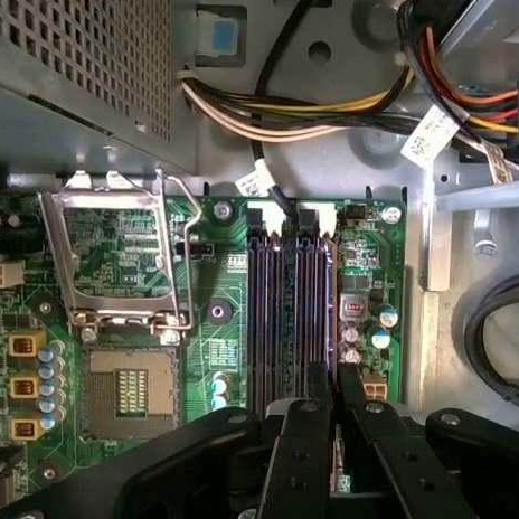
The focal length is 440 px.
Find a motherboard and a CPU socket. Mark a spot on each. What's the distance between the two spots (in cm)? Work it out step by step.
Motherboard: pixel (213, 352), depth ≈ 19.4 cm
CPU socket: pixel (128, 390), depth ≈ 19.3 cm
Gap across the image ≈ 4.1 cm
Depth gap = 19.4 - 19.3 = 0.1 cm
Total distance = √(gap across the image² + depth gap²) = √(4.1² + 0.1²) = 4.1 cm
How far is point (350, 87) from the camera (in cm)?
19.5
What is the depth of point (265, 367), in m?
0.19
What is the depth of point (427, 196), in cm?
19.6
